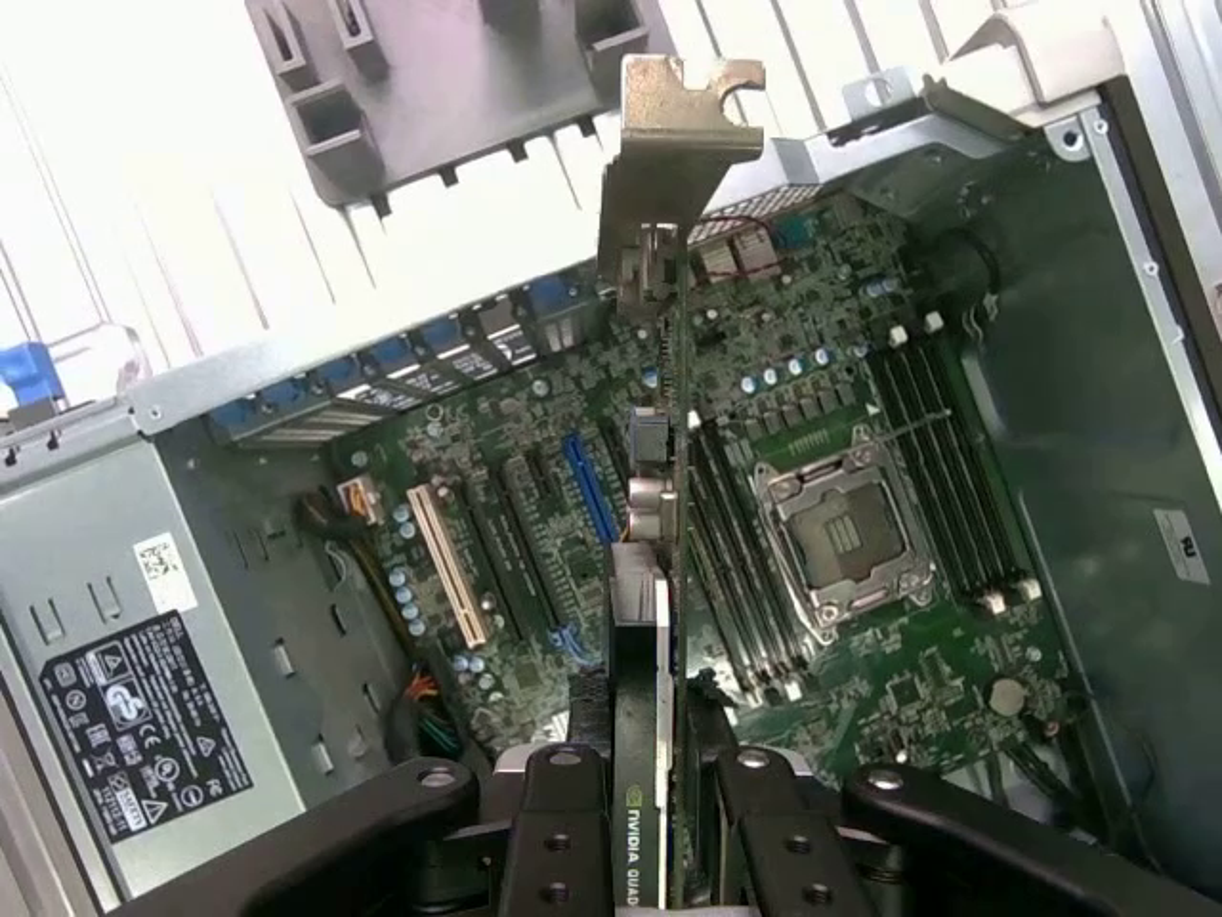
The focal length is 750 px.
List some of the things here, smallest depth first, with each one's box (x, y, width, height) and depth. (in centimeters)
- green motherboard: [330, 197, 737, 586], 38.4 cm
- black plastic bracket: [246, 0, 426, 206], 40.0 cm

